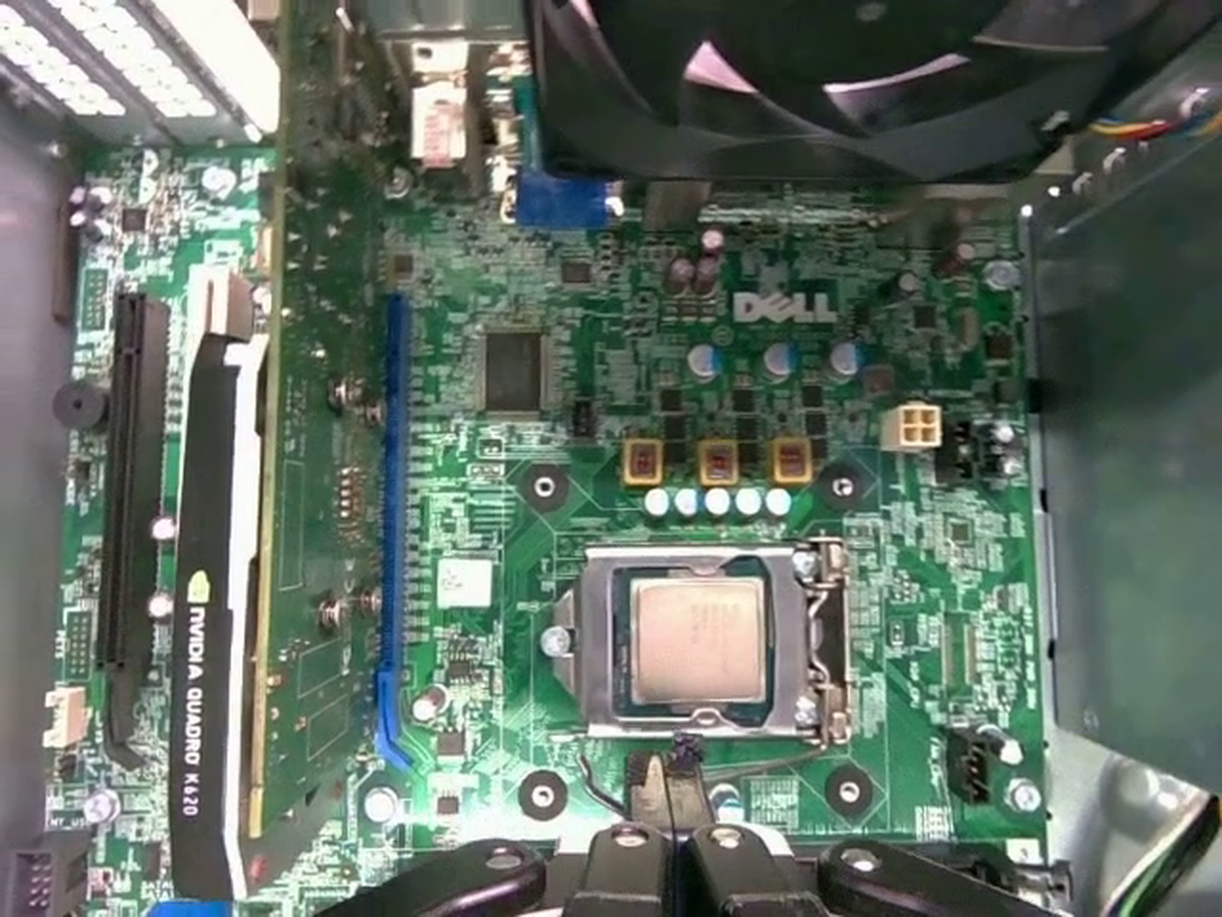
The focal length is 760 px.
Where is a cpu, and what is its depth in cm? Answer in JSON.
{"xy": [697, 640], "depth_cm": 18.2}
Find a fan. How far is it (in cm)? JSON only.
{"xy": [802, 79], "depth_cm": 11.5}
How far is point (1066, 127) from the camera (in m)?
0.128
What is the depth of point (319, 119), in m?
0.137
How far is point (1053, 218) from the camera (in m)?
0.199
